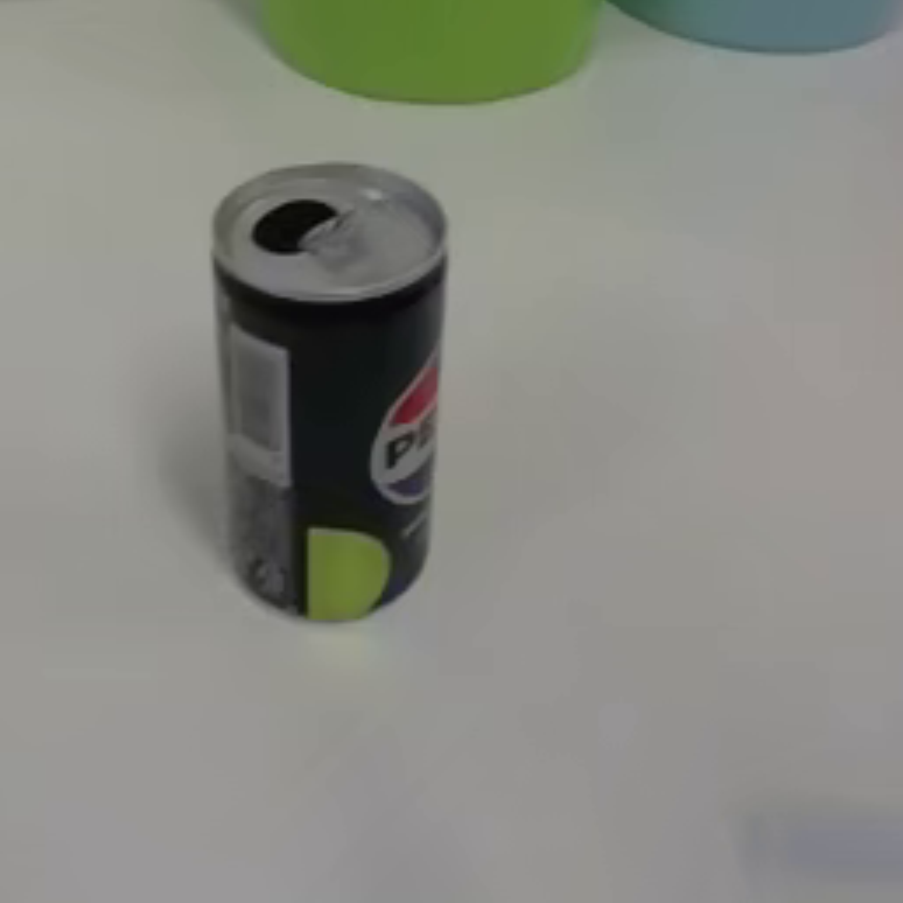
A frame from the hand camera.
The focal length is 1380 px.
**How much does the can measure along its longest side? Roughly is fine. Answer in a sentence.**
The object referred to as the can is roughly 11 cm long.

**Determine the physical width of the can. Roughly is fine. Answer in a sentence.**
From the image, the width of the can is estimated at 5 cm.

